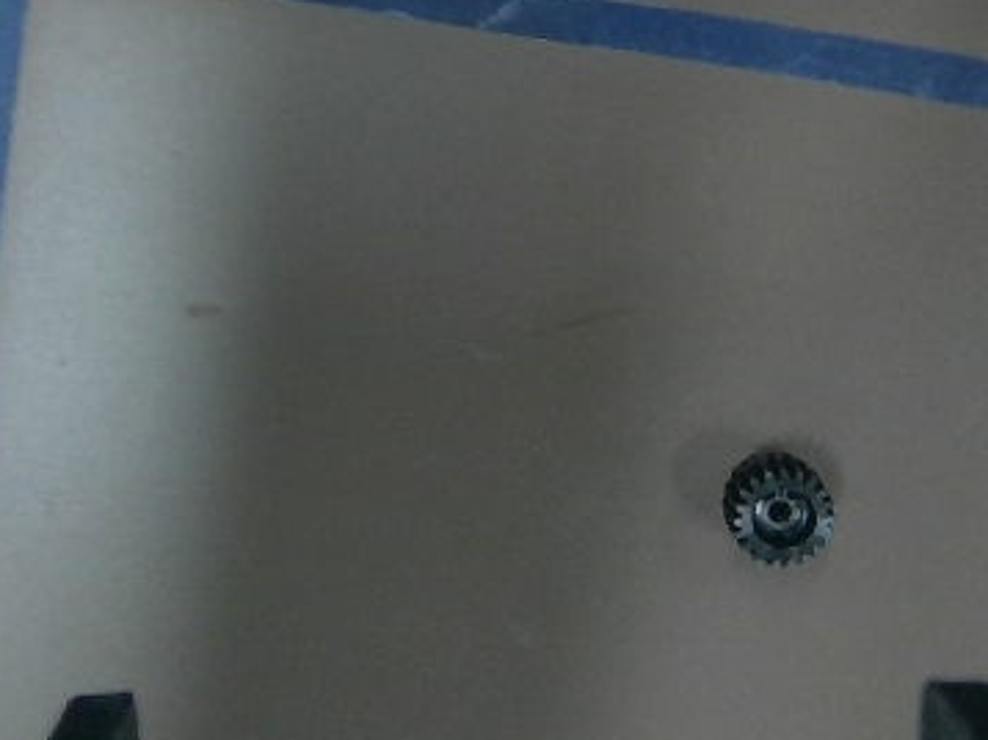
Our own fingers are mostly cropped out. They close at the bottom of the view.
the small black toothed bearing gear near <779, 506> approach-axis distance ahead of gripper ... 4.4 in.
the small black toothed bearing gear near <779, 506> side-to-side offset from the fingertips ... Right: 2.5 in.
